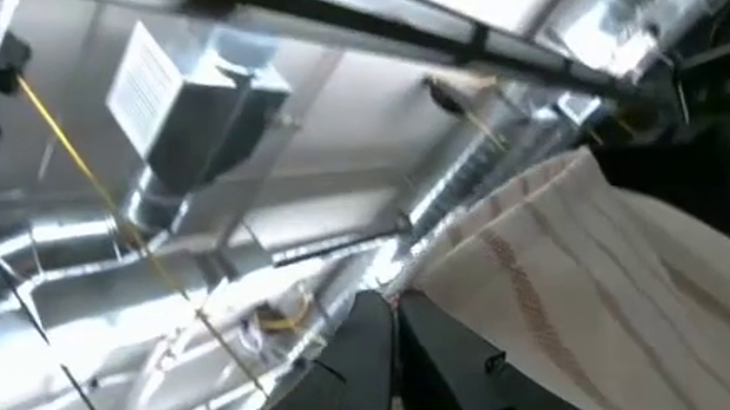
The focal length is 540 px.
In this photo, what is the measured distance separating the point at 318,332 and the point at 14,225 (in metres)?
2.93

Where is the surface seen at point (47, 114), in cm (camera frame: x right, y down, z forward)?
(-109.3, -31.1, 184.5)

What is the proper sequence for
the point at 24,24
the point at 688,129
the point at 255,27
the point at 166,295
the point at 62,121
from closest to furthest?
1. the point at 688,129
2. the point at 255,27
3. the point at 24,24
4. the point at 62,121
5. the point at 166,295

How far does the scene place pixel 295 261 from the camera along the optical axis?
361.1cm

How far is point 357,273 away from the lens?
4529mm

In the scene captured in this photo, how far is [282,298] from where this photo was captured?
13.317ft

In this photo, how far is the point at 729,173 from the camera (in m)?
0.28

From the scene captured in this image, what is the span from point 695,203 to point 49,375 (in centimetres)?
319.0

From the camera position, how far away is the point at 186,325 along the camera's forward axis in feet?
10.85

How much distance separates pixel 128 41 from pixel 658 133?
74.65 inches

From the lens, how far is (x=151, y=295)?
2.90m

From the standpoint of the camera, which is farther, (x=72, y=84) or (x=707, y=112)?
(x=72, y=84)

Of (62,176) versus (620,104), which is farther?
(620,104)

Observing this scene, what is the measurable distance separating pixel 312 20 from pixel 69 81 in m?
1.00

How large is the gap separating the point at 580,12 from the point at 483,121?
3.221 feet

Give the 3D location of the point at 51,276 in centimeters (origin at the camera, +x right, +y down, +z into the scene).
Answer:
(-123.8, 28.4, 209.0)

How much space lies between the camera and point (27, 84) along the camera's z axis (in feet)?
5.67

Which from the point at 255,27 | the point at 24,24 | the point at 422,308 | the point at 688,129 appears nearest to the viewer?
the point at 422,308

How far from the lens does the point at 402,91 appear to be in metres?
3.37

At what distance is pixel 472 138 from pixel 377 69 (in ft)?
4.50

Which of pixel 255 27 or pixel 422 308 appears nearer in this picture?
pixel 422 308

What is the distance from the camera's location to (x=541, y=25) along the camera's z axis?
383.6cm

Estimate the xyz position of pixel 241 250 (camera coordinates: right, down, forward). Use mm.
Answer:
(-763, 282, 3343)
